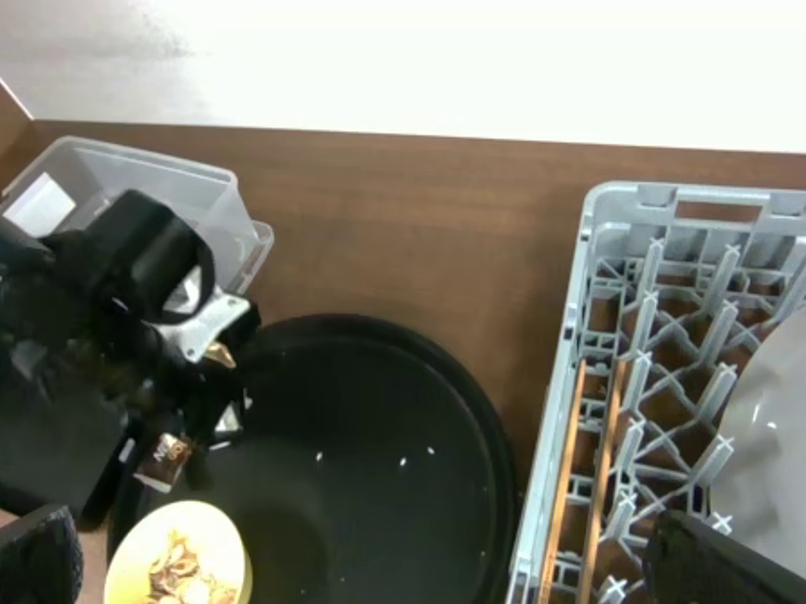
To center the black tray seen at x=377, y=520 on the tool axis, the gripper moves 0.7 inches right and 11.2 inches down.
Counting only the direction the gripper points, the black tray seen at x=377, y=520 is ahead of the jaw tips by 12.1 inches.
